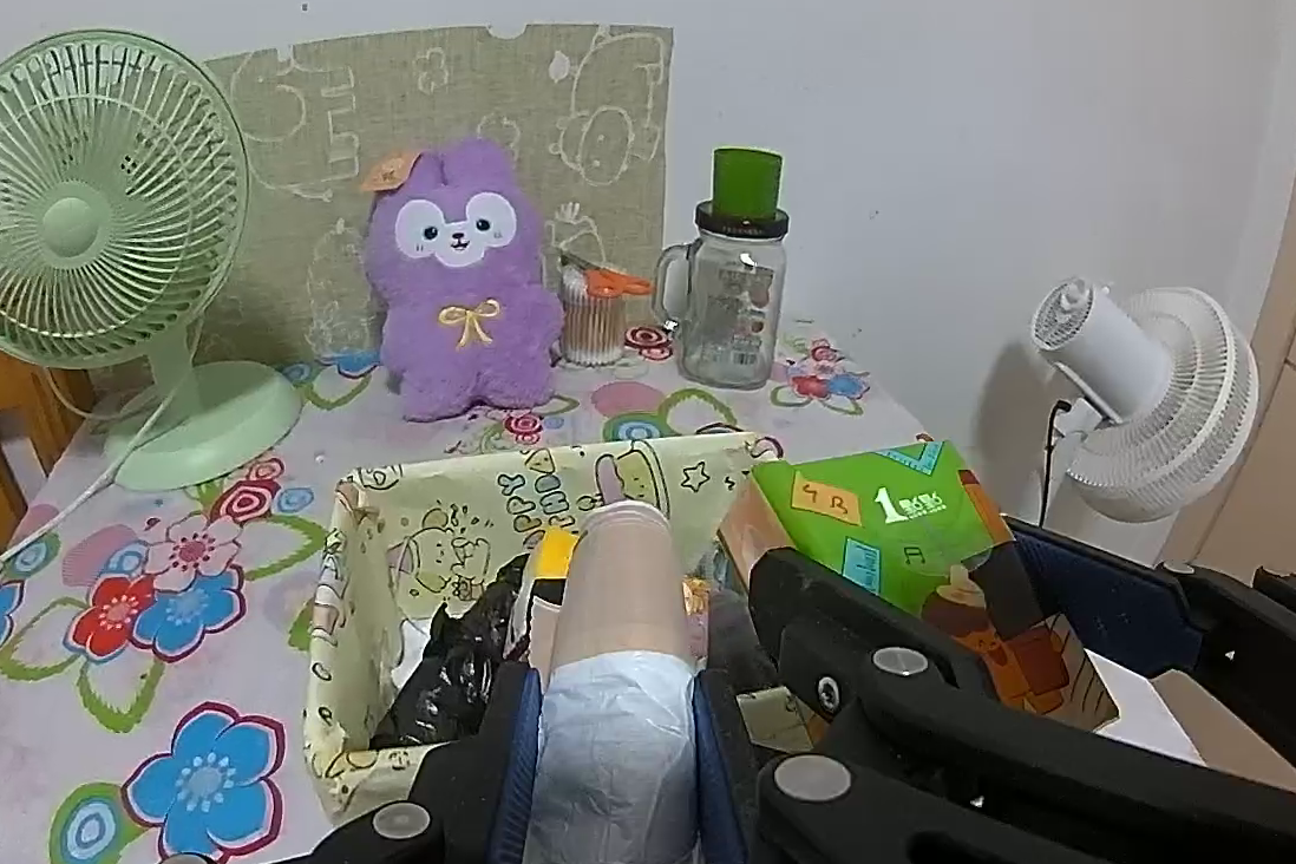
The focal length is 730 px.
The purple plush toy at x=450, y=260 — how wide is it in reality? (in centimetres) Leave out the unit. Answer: 12.2
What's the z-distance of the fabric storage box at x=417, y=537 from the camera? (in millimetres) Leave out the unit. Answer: 323
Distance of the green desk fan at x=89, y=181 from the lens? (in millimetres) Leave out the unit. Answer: 294
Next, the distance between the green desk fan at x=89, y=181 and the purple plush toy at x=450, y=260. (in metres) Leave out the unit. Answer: 0.264
